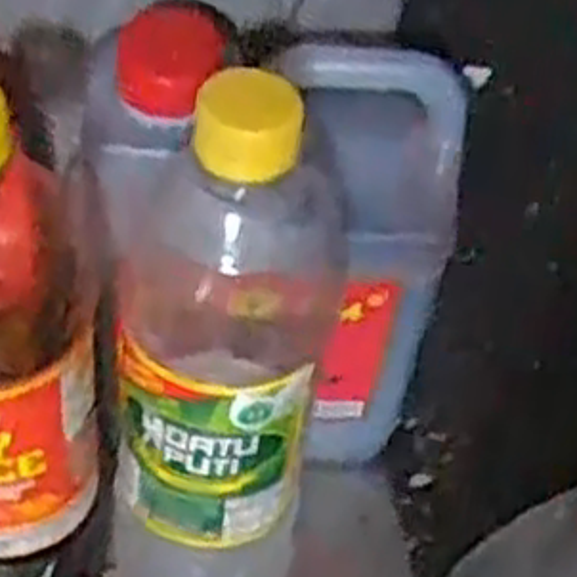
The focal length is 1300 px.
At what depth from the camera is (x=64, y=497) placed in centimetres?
48.4

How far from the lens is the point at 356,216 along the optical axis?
49.6cm

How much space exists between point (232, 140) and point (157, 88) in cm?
10.6

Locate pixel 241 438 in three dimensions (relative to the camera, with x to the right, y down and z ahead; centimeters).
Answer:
(-1.7, 5.4, 46.1)

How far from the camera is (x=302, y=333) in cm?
53.9

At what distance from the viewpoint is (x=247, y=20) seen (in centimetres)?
53.9

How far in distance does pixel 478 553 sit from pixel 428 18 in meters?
0.52

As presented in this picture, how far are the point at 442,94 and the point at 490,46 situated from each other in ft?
0.35

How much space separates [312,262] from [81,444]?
11.4cm

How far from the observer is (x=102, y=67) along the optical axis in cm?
48.2

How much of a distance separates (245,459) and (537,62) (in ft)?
0.77

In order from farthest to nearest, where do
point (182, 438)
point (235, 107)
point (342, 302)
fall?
point (342, 302)
point (182, 438)
point (235, 107)

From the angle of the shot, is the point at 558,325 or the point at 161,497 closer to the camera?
the point at 161,497

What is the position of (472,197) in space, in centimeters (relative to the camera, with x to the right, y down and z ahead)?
(9.7, -4.7, 69.3)

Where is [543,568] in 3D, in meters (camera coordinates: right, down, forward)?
(0.193, 0.212, 0.987)

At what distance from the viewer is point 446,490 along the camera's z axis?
0.90 meters

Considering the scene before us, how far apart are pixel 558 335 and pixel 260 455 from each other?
14.35 inches

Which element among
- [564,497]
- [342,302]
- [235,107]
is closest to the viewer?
[235,107]

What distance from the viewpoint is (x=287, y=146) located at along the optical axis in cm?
38.6

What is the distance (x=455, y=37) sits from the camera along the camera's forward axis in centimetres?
57.7

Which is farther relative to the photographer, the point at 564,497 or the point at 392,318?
the point at 564,497

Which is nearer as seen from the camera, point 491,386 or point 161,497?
point 161,497

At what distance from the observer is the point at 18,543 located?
1.636 feet
